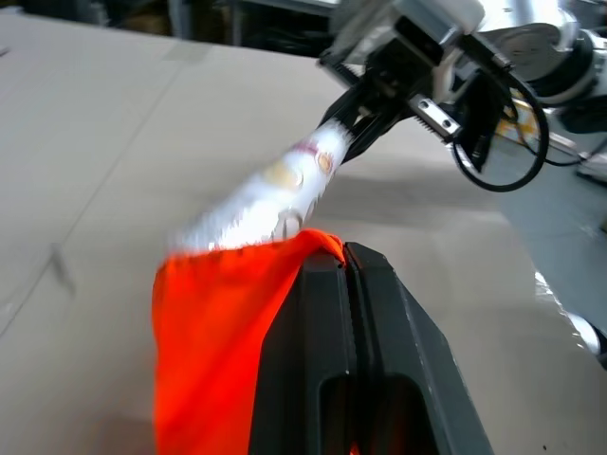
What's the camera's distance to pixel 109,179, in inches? 12.9 inches.
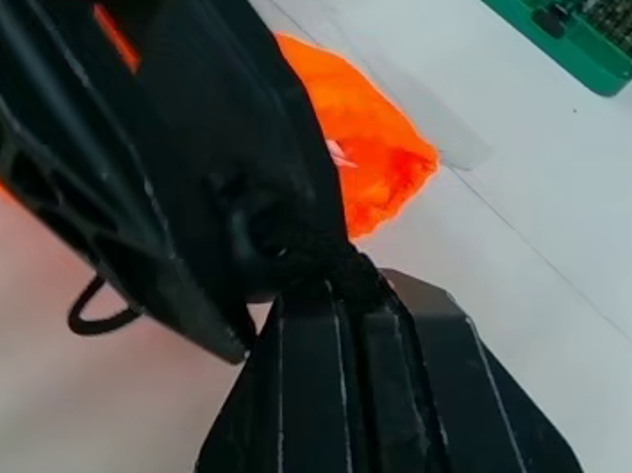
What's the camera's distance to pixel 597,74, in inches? 15.4 inches.
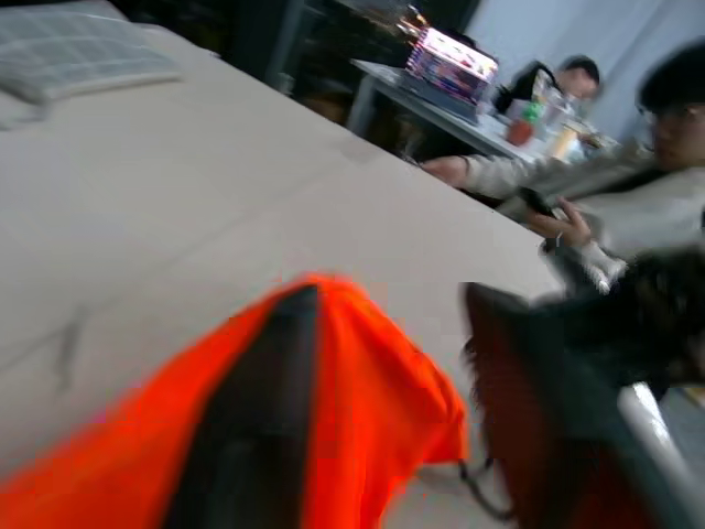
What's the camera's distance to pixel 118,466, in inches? 6.5 inches.
